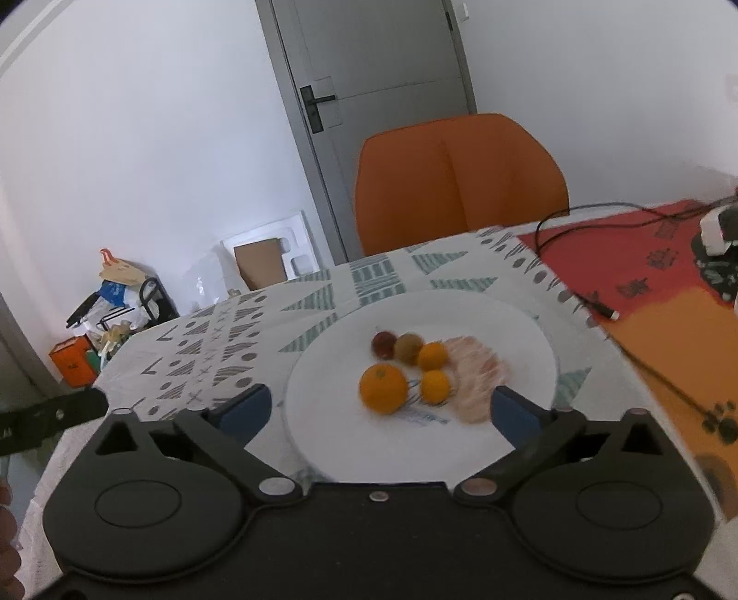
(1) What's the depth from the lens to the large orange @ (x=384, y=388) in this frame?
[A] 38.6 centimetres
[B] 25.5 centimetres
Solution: B
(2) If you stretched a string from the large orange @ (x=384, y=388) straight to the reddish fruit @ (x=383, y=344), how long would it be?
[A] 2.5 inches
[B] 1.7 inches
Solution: A
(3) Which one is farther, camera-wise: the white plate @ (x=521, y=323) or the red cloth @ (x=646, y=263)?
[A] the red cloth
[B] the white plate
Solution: A
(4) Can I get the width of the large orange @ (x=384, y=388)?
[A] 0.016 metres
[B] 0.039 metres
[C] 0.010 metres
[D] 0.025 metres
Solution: B
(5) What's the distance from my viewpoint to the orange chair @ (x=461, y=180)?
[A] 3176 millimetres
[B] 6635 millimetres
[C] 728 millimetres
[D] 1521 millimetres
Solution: C
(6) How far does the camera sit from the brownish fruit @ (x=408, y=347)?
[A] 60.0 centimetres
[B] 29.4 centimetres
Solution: B
